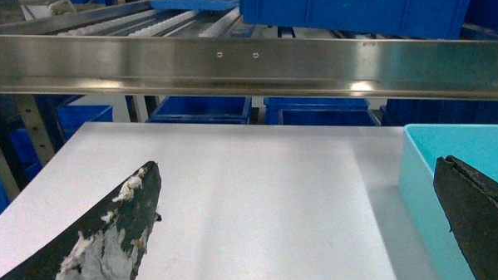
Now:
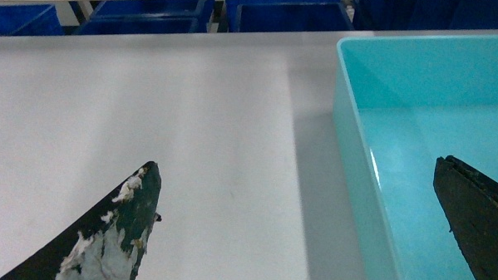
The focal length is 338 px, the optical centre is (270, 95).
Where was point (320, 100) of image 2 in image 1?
[385, 176]
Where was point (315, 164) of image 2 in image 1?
[393, 225]
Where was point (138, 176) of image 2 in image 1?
on the gripper
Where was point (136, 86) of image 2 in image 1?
[233, 161]
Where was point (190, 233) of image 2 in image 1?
[301, 273]
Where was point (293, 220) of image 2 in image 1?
[385, 266]
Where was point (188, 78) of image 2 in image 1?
[273, 157]
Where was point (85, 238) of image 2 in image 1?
on the gripper
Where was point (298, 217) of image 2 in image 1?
[388, 264]
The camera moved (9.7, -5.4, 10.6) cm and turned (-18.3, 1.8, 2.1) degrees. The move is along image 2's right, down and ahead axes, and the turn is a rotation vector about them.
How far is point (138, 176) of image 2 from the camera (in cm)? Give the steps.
In image 1: it moves with the camera, so can't triangulate
Estimated depth ≈ 8.8 cm
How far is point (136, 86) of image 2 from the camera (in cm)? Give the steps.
In image 1: (233, 161)
Lens distortion: small
With the camera's turn undone = (233, 161) rotated by (18.3, -1.8, -2.1) degrees = (223, 54)
Parallax in x = 223 − 136 = 87 px
Pixels from centre = 223 − 270 = -47 px
Depth = (focal length × move right − pixels from centre × move ahead) / parallax = (338 × 9.7 − (-47) × 10.6) / 87 = (3278.6 − (-498.2)) / 87 = 3776.8 / 87 = 43.4 cm
